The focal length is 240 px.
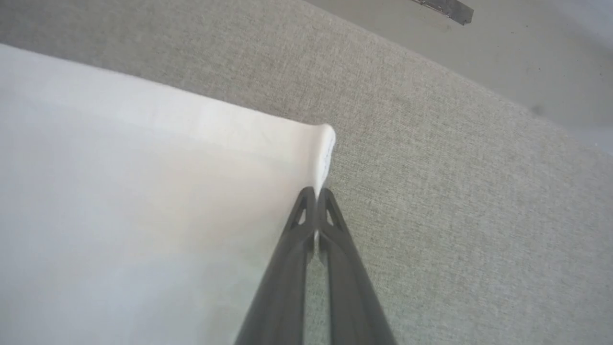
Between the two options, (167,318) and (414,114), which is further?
(414,114)

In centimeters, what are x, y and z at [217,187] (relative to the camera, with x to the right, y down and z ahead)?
(-4.1, 0.7, 10.9)

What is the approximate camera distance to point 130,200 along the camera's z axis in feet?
0.336

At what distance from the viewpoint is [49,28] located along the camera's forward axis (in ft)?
0.328

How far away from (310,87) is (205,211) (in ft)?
0.258

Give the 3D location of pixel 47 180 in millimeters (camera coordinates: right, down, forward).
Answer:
(-114, 4, 98)

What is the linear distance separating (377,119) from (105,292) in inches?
5.82

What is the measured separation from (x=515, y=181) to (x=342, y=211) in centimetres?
10.4

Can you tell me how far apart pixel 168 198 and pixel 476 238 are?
154mm

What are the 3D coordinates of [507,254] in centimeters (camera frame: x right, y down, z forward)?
(10.9, 4.5, 12.5)

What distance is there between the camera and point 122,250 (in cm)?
10.0

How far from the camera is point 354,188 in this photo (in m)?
0.114

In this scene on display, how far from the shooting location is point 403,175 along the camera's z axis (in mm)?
119

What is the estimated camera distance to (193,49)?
114mm

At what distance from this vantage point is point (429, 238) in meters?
0.118

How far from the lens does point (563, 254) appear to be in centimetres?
13.2

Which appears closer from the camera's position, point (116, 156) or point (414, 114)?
point (116, 156)

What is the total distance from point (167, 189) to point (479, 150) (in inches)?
6.38

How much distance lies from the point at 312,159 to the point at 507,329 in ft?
0.465

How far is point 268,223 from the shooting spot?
108 mm
